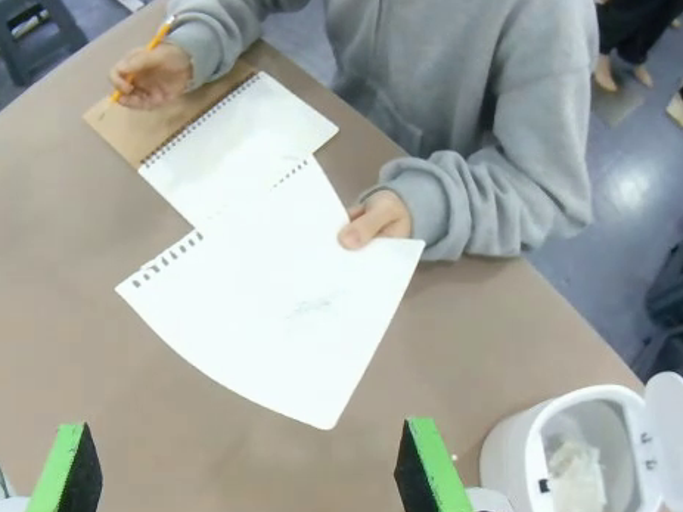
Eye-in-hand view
What's the range from the camera to pixel <648, 281>? Use a full sentence.
=> Pixel <648, 281> sits 156.0 cm from the camera.
If I'm looking through this camera, how far away is pixel <354, 199>? Use a full sentence.
=> The z-distance from the camera to pixel <354, 199> is 60.4 cm.
Calculate the distance from pixel <354, 199> to pixel <96, 31>. Use a full sentence.
=> The vector from pixel <354, 199> to pixel <96, 31> has a length of 178.1 cm.
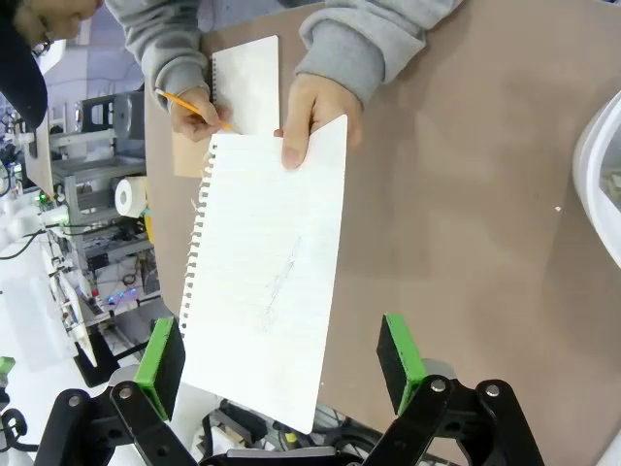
What's the range from the camera to pixel <84, 374>? Use a full sentence.
=> Pixel <84, 374> sits 194.7 cm from the camera.
If I'm looking through this camera, how far away is pixel <471, 164>? Use a full sentence.
=> The z-distance from the camera to pixel <471, 164> is 32.0 cm.
Calculate the distance from pixel <136, 155> to pixel <471, 164>. Use a full sentence.
=> The vector from pixel <136, 155> to pixel <471, 164> has a length of 268.6 cm.
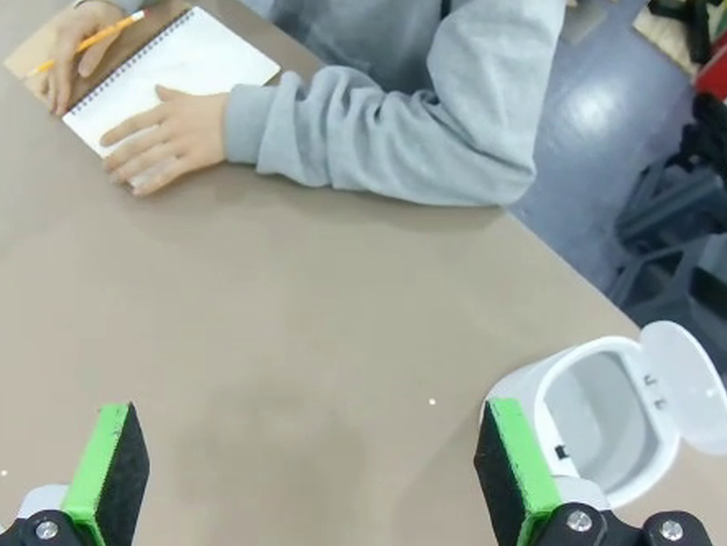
What's the range from the camera to pixel <216, 418>? Use a full sentence.
=> Pixel <216, 418> sits 53.1 cm from the camera.
If I'm looking through this camera, how far away is pixel <624, 453>? Use a full sentence.
=> The z-distance from the camera to pixel <624, 453> is 51.5 cm.
Calculate the distance from pixel <203, 120> to pixel <69, 505>. Use a full sentence.
=> The vector from pixel <203, 120> to pixel <69, 505> has a length of 50.1 cm.
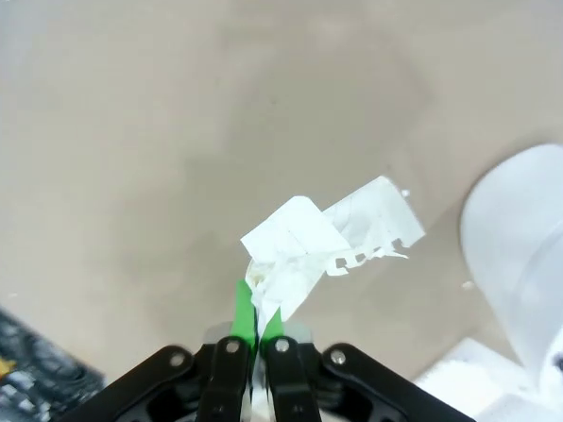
What's the range from the camera to pixel <66, 151>? Use a full sentence.
=> Pixel <66, 151> sits 22.9 cm from the camera.
If I'm looking through this camera, how far away is pixel <313, 405>? Use a full sentence.
=> The z-distance from the camera to pixel <313, 405> is 7.9 cm.
Calculate the distance from pixel <456, 355> to pixel <250, 340>. Use a full sentence.
=> The vector from pixel <456, 355> to pixel <250, 340> has a length of 29.0 cm.
